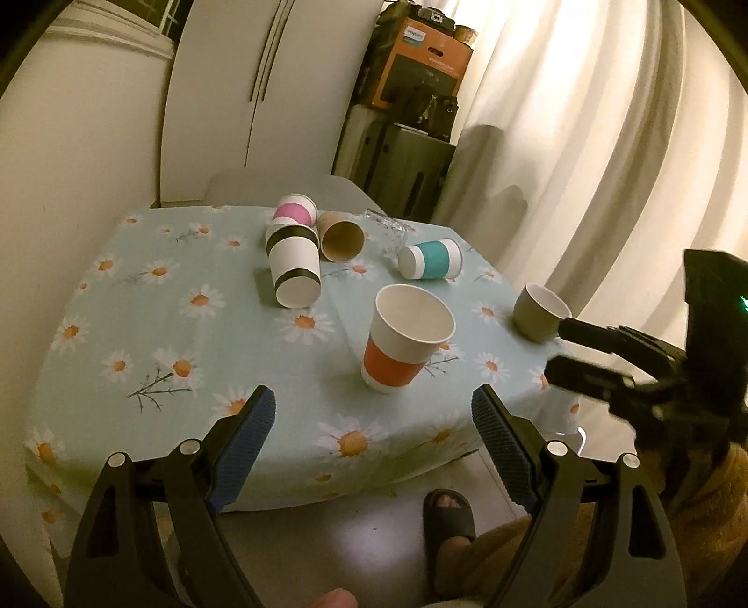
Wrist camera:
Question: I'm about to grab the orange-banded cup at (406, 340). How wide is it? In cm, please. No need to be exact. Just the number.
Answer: 6

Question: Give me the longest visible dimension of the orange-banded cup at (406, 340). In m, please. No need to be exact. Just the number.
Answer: 0.10

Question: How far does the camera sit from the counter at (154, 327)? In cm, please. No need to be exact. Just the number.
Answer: 25

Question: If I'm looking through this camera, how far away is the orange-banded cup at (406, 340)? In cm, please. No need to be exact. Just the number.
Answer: 22

